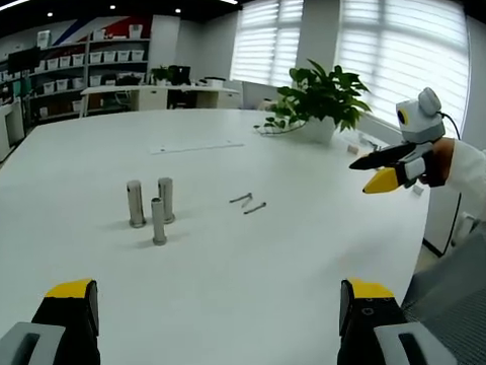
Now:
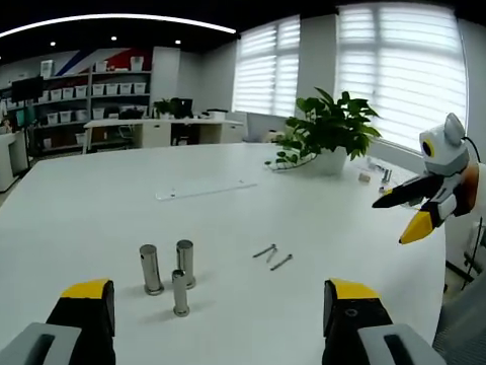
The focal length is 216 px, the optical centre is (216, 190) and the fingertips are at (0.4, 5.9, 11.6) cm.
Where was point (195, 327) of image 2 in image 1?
[171, 254]
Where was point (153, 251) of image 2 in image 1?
[137, 186]
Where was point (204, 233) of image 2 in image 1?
[187, 181]
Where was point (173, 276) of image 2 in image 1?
[152, 204]
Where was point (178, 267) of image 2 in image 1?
[158, 197]
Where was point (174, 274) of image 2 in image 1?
[153, 201]
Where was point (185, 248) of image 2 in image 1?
[165, 183]
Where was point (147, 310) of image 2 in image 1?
[130, 240]
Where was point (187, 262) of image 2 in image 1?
[167, 195]
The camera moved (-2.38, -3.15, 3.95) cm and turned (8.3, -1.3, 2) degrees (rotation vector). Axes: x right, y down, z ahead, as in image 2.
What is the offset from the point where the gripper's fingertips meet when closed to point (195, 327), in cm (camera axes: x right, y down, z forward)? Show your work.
Same point in image 1: (171, 254)
Lens distortion: too large to triangulate
Depth ≈ 19.8 cm
Right of the camera ≈ -2.2 cm
Down from the camera ≈ 14.8 cm
From the fingertips = (right, down, depth) - fingertips = (-2.2, 14.8, 19.8) - (0.4, 5.9, 11.6) = (-2.6, 8.9, 8.2) cm
Between the fingers? no
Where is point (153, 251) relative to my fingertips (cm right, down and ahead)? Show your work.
Same point in image 1: (137, 186)
Lens distortion: too large to triangulate
Depth ≈ 22.1 cm
Right of the camera ≈ -6.8 cm
Down from the camera ≈ 6.7 cm
From the fingertips = (right, down, depth) - fingertips = (-6.8, 6.7, 22.1) - (0.4, 5.9, 11.6) = (-7.2, 0.8, 10.5) cm
Between the fingers? no
